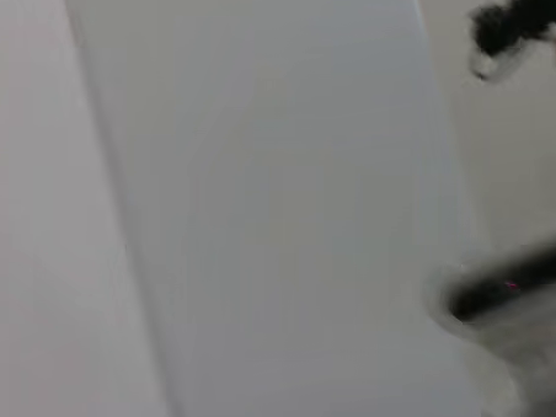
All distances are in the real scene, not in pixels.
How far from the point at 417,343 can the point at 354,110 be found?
275 mm

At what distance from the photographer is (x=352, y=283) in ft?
2.729

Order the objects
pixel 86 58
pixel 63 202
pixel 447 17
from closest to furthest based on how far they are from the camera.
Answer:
pixel 63 202
pixel 86 58
pixel 447 17

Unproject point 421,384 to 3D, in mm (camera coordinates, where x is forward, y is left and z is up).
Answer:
(795, -154, -189)

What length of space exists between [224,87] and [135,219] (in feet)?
0.618

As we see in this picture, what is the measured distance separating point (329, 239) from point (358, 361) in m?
0.140

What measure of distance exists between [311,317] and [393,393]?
0.121 metres

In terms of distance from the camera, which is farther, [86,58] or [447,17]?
[447,17]

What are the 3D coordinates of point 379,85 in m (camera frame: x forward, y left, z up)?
(0.864, -0.117, 0.142)

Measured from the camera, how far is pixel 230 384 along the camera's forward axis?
2.772ft

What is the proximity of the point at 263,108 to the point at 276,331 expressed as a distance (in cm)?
26.2

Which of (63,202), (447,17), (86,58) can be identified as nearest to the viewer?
(63,202)

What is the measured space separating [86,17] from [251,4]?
20.1 cm

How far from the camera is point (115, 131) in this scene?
0.909 meters

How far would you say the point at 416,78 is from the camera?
0.857 metres

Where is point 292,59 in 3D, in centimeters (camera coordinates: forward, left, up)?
(89.2, -1.7, 17.6)

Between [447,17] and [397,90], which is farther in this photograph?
[447,17]

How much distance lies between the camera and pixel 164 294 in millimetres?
878

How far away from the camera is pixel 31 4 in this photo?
2.699 feet

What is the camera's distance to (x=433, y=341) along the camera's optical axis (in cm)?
79.9

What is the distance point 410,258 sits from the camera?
821mm

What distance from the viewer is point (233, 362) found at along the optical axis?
0.848 metres

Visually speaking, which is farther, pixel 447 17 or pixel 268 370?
pixel 447 17
